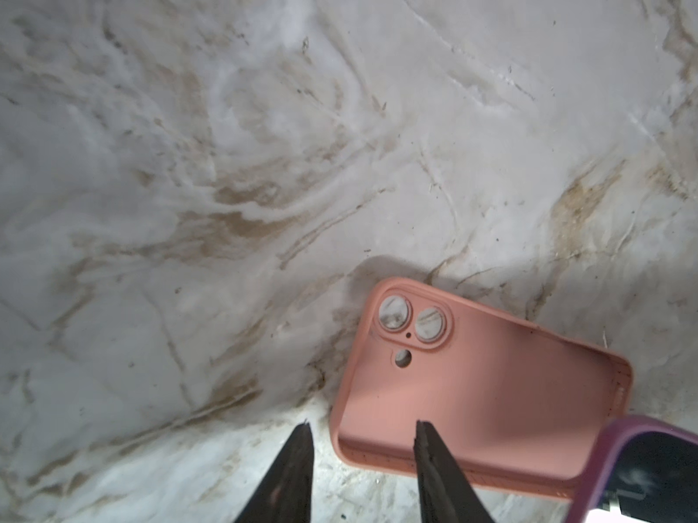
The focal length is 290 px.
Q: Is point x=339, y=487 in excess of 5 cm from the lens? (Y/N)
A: Y
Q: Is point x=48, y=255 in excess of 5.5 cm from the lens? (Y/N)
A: Y
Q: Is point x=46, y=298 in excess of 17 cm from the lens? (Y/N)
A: N
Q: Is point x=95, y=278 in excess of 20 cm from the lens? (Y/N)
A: N
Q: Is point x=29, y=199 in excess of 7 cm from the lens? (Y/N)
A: Y
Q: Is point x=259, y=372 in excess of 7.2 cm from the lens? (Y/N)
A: Y
